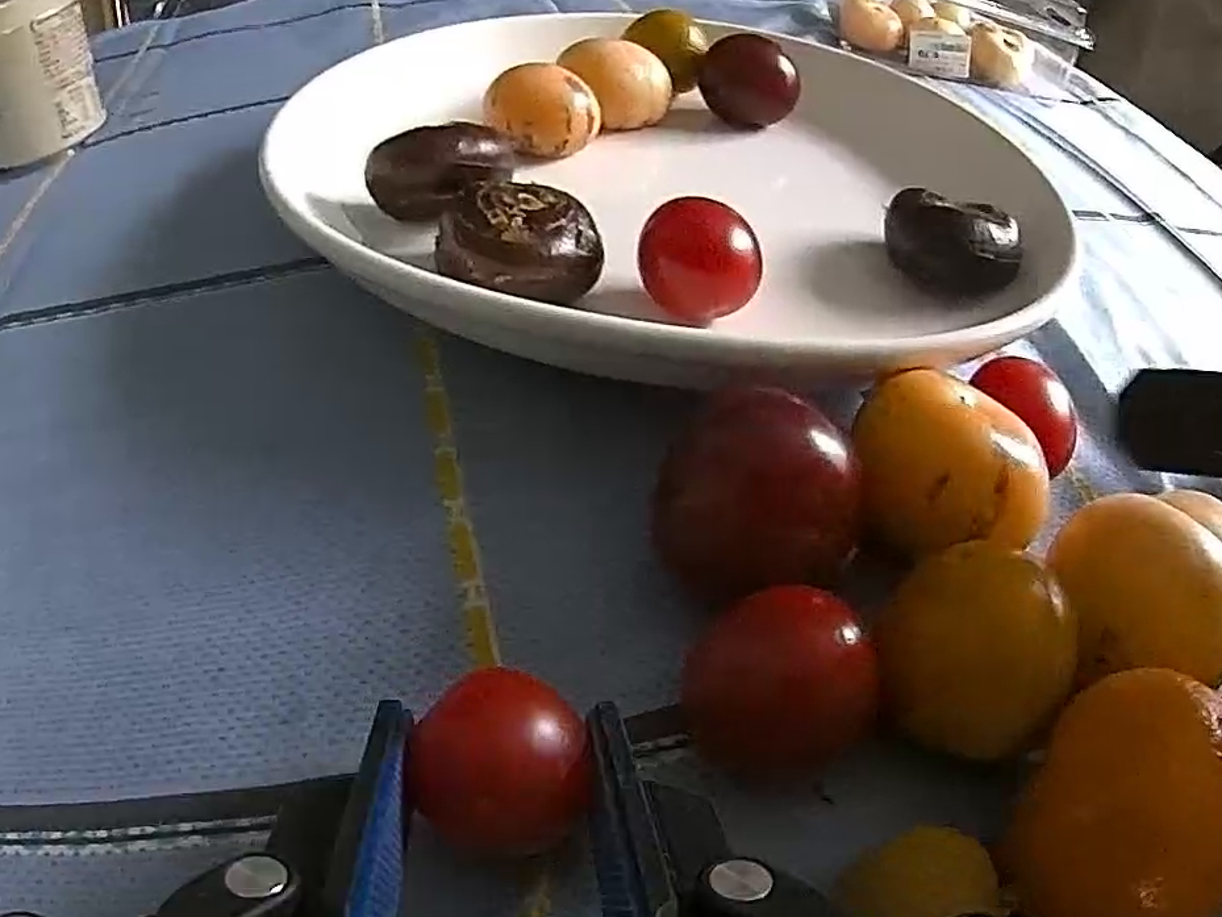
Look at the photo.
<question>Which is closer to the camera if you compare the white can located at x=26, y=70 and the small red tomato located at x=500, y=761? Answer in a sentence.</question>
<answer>Between the white can located at x=26, y=70 and the small red tomato located at x=500, y=761, the one closer to the camera is the small red tomato.</answer>
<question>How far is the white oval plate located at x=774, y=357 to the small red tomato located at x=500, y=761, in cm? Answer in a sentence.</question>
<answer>From the white oval plate located at x=774, y=357 to the small red tomato located at x=500, y=761 it is 8.9 centimetres.</answer>
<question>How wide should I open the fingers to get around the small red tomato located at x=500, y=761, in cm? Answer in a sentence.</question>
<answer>Edge to edge, the small red tomato located at x=500, y=761 spans 2.6 centimetres.</answer>
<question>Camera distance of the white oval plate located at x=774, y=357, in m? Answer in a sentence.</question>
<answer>Relative to the camera, the white oval plate located at x=774, y=357 sits at a depth of 0.142 metres.</answer>
